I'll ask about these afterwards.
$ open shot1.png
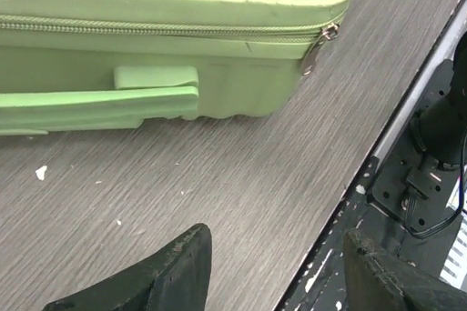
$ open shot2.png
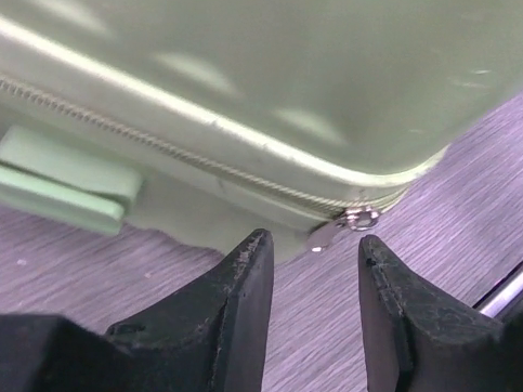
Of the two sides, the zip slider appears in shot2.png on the right.
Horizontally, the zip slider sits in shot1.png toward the right.
